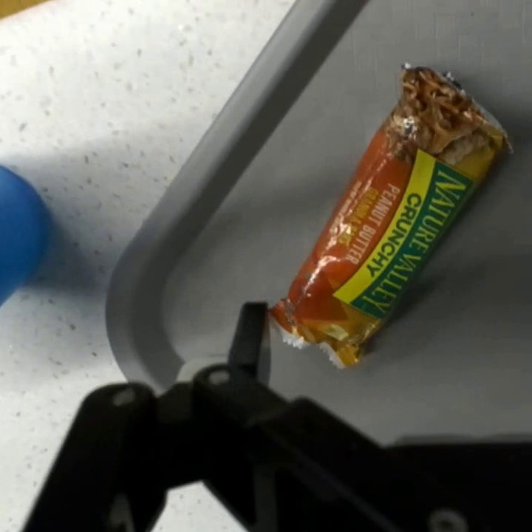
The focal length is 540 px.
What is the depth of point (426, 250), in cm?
21.0
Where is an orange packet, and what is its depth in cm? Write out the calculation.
Pixel: (391, 218)
Endpoints: (325, 350), (465, 91)
Apparent size = √((465 − 325)² + (350 − 91)²) = 294 px
Physical size ≈ 12.1 cm
Distance = focal length × physical size / apparent size = 540 × 12.1 / 294 = 22.2 cm
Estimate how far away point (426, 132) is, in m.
0.20
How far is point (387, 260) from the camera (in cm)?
21.1
